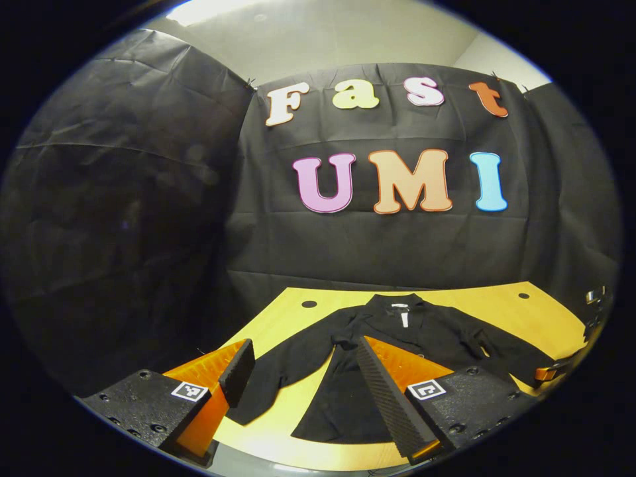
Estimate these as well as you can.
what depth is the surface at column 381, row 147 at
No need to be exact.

80 centimetres.

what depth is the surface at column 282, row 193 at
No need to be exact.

99 centimetres.

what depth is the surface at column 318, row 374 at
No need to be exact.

34 centimetres.

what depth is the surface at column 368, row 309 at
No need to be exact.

59 centimetres.

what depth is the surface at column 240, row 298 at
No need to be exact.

106 centimetres.

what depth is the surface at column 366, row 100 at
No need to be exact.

78 centimetres.

